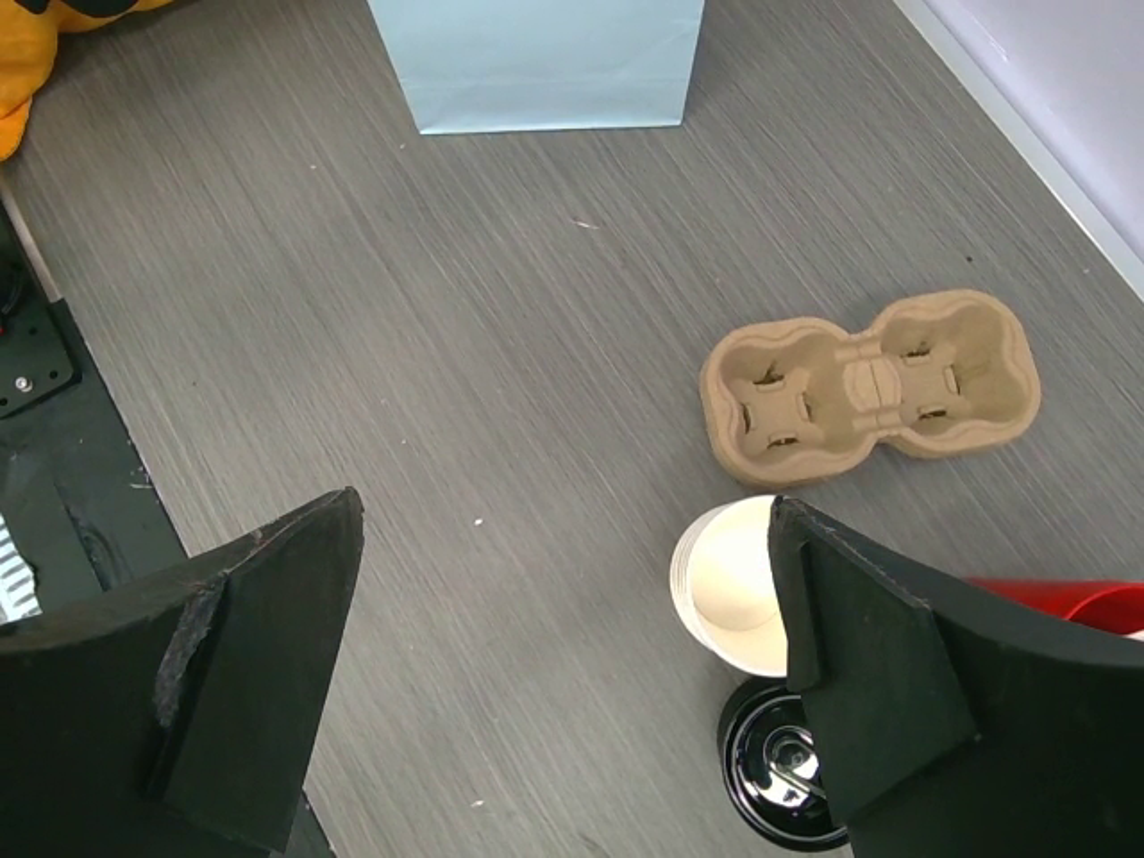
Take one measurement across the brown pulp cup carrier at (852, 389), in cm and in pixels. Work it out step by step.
Real span: about 21.7 cm
Edges: (707, 417), (1030, 357)
Apparent span = sqrt((1030 - 707)^2 + (417 - 357)^2) = 329 px
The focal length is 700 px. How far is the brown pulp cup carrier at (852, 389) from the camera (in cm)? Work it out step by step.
Distance from the camera = focal length * real span / apparent span = 700 * 21.7 / 329 = 46.2 cm
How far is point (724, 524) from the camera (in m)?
0.35
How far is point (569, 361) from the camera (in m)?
0.52
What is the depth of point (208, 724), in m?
0.09
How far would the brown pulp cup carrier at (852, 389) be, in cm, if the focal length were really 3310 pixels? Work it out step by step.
Distance from the camera = focal length * real span / apparent span = 3310 * 21.7 / 329 = 218.3 cm
